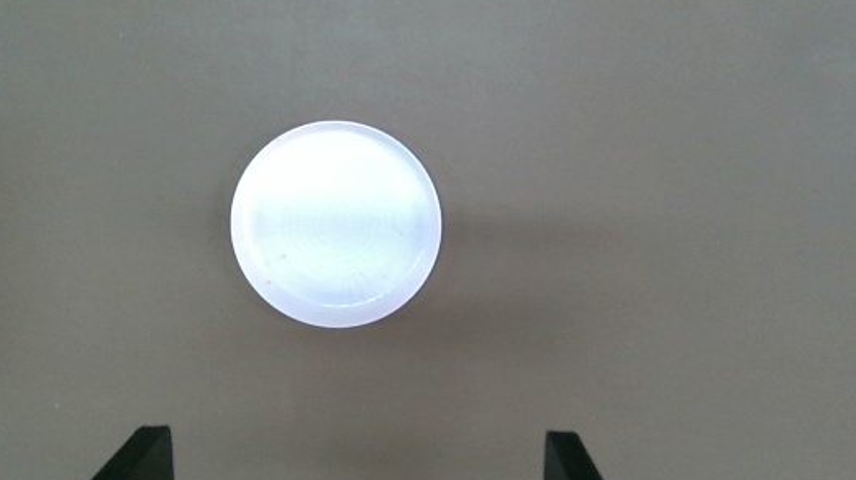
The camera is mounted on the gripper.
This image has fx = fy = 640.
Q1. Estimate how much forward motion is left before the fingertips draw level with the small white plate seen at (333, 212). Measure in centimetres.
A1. Around 40.3 centimetres

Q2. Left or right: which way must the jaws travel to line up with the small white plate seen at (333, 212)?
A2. Left

